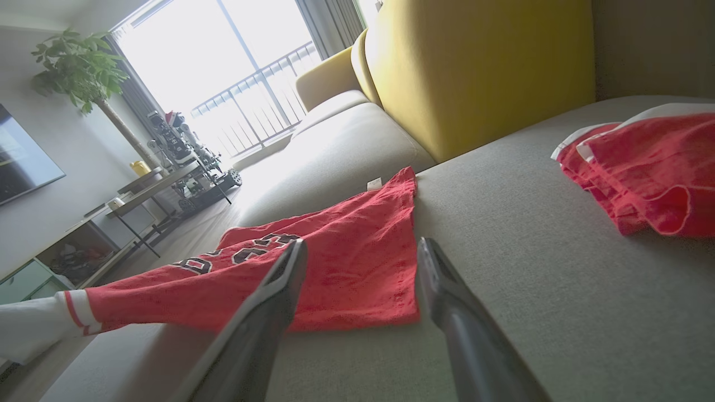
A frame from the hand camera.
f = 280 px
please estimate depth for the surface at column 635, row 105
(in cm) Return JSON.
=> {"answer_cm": 35.7}
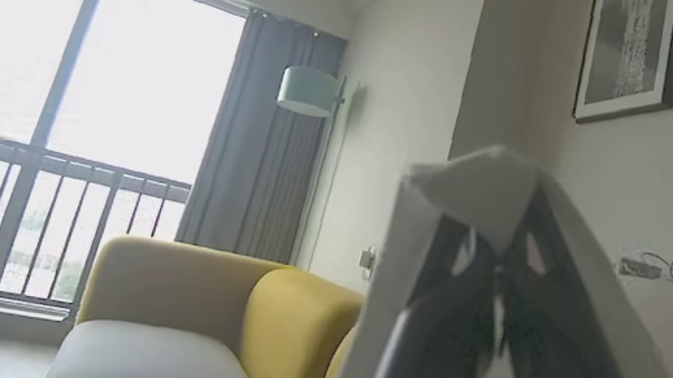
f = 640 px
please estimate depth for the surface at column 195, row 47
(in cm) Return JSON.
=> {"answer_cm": 361.0}
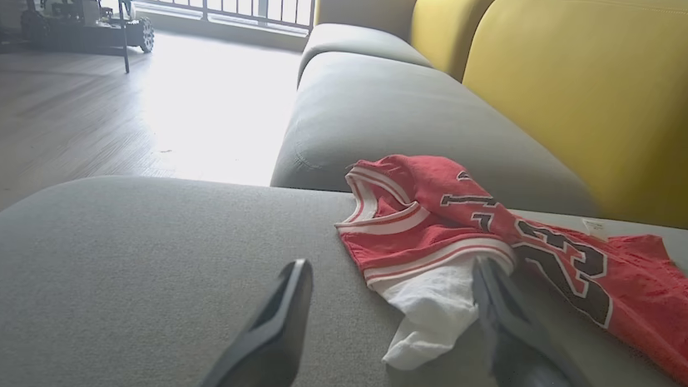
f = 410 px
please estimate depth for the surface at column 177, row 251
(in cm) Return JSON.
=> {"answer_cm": 33.4}
